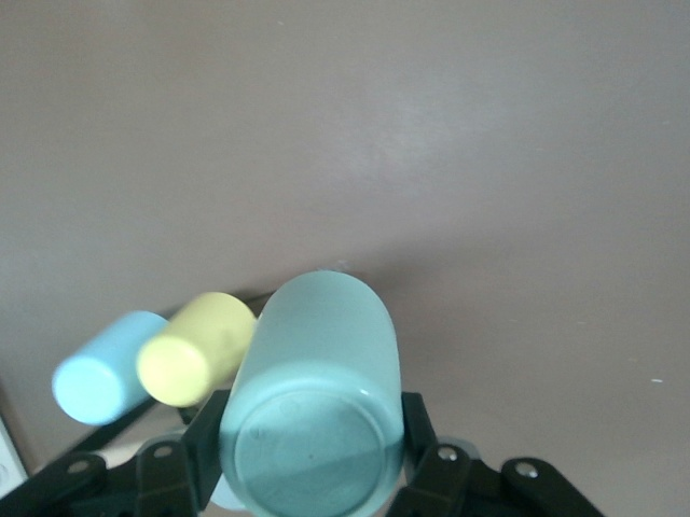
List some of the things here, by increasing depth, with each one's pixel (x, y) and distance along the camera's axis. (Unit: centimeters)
1. light blue plastic cup: [312, 425], 11.8 cm
2. light blue plastic cup: [98, 383], 30.9 cm
3. yellow plastic cup: [204, 344], 31.4 cm

